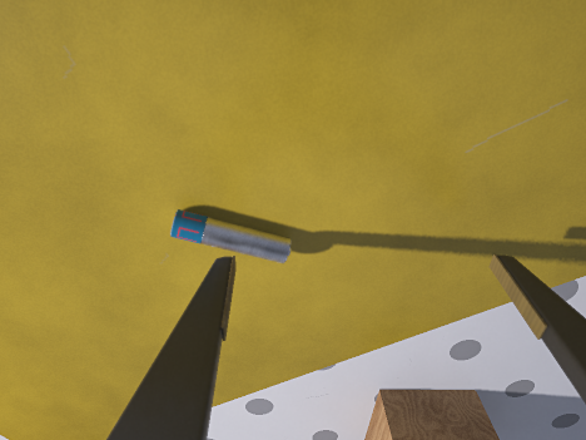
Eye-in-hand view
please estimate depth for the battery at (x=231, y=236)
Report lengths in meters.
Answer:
0.144 meters
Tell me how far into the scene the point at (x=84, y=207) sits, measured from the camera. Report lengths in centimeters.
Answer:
14.5 centimeters
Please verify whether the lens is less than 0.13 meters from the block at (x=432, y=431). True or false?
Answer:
False
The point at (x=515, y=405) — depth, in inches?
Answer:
9.0 inches
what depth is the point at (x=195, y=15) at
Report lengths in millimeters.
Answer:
114 millimeters
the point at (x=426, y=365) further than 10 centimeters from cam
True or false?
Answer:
True
